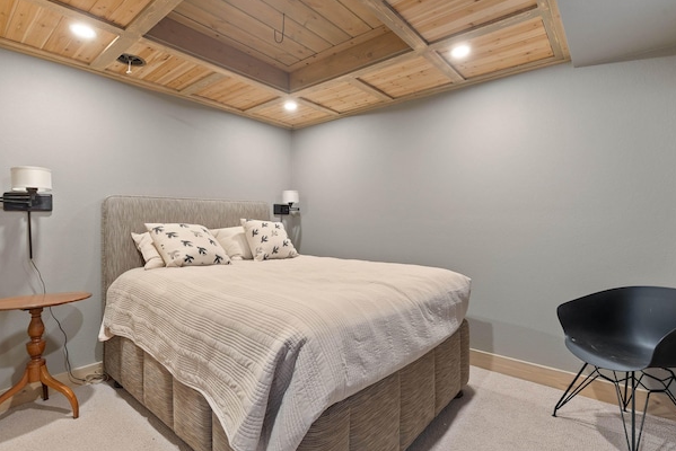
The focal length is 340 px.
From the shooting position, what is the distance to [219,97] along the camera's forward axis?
3276 mm

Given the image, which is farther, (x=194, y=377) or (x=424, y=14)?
(x=424, y=14)

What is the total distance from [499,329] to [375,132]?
7.26ft

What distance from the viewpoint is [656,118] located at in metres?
2.14

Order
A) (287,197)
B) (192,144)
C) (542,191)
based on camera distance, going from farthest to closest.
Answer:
(287,197) → (192,144) → (542,191)

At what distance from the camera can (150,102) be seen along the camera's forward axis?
2973 millimetres

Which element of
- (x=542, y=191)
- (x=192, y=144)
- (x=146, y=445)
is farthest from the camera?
(x=192, y=144)

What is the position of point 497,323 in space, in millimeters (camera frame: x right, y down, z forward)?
(1310, 803, 2754)

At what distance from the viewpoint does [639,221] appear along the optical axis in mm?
2191

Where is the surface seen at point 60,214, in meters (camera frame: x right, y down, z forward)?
(-2.04, -0.08, 2.47)

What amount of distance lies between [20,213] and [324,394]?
251cm

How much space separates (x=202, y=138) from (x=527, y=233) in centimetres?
307

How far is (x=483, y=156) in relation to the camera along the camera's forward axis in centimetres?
282

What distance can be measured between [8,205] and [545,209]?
12.4ft

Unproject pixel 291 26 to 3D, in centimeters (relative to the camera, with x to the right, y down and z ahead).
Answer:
(-33, -143, 241)

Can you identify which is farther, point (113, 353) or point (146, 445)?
point (113, 353)

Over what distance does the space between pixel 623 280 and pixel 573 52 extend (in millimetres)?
1557

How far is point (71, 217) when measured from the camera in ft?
8.27

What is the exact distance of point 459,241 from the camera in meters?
2.94

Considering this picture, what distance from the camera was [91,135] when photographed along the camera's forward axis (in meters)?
2.62

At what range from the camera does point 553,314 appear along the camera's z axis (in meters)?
2.51

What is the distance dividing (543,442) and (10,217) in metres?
3.56
